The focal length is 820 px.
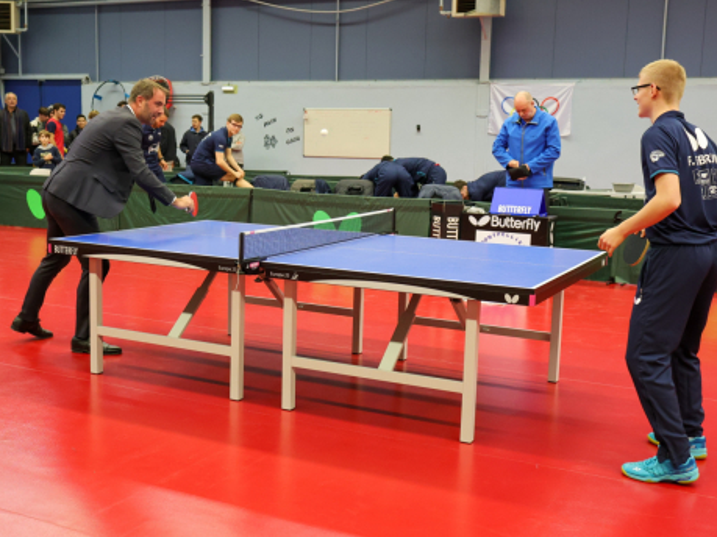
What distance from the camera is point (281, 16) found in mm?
15206

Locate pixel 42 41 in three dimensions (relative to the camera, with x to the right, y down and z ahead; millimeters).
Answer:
(-6790, -4892, 17451)

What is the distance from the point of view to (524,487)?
352 centimetres

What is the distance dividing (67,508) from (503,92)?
453 inches

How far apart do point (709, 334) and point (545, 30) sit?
818 centimetres

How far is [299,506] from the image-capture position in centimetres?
325

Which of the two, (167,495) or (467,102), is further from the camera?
(467,102)

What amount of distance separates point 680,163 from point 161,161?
12345 millimetres

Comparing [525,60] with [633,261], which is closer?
[633,261]

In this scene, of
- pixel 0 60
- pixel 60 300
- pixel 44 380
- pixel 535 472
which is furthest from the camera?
pixel 0 60

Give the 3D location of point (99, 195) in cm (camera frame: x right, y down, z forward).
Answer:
(-163, -46, 512)

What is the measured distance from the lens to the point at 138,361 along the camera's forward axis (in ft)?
17.2

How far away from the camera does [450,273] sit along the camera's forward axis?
402 cm

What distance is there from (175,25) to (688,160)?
1431 cm

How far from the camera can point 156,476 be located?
348 centimetres

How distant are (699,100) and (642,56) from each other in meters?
1.12

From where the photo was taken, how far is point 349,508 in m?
3.25

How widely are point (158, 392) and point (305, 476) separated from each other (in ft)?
4.67

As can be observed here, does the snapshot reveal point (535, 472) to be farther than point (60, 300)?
No

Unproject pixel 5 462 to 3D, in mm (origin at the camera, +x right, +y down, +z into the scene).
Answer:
(-1552, 855, 3559)

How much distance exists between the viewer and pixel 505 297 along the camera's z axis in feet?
12.0

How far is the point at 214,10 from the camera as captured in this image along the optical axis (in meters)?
15.7

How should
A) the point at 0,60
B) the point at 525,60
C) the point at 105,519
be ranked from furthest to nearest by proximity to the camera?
the point at 0,60 → the point at 525,60 → the point at 105,519
